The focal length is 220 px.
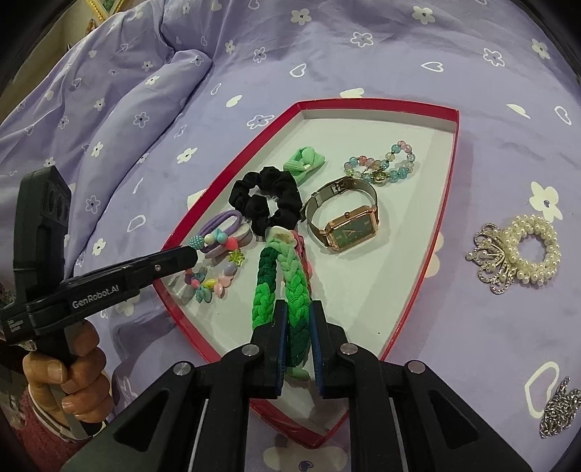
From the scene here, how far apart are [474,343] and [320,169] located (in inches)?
7.65

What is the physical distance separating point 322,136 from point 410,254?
17.6cm

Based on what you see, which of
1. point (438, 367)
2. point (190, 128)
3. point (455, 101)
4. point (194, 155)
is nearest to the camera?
point (438, 367)

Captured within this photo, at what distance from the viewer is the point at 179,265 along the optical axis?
16.1 cm

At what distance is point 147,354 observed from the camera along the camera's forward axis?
0.518ft

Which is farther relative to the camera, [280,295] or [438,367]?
[280,295]

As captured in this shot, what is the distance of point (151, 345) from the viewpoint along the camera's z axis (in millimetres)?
162

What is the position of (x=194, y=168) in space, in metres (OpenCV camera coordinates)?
(-0.152, -0.121, 0.298)

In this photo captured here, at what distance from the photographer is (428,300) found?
113 mm

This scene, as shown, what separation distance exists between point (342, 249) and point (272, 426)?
0.119 meters

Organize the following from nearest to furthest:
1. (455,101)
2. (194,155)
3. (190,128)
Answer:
(455,101), (194,155), (190,128)

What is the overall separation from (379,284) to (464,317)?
0.059 meters

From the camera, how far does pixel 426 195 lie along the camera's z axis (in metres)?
0.148

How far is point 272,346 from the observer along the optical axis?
0.273 feet

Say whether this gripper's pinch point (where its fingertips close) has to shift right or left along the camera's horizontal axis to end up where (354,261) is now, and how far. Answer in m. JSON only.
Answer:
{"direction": "right", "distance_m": 0.039}

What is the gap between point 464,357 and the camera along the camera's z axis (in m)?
0.087

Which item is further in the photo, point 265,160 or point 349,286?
point 265,160

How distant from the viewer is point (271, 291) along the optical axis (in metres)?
0.137

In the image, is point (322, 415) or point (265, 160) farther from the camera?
point (265, 160)

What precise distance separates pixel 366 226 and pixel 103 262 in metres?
0.412

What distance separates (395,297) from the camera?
0.122m

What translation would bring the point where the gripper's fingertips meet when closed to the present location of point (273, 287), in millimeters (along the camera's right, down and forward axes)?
(-15, -12, 11)

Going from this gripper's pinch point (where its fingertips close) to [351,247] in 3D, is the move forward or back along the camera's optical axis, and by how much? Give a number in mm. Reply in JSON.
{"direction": "forward", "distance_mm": 22}

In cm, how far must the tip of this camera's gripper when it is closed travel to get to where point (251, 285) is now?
5.2

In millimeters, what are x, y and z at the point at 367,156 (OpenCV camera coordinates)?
(69, -89, 193)

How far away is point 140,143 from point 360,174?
1.842 ft

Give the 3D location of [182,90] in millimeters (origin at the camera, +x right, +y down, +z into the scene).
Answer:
(-318, -448, 452)
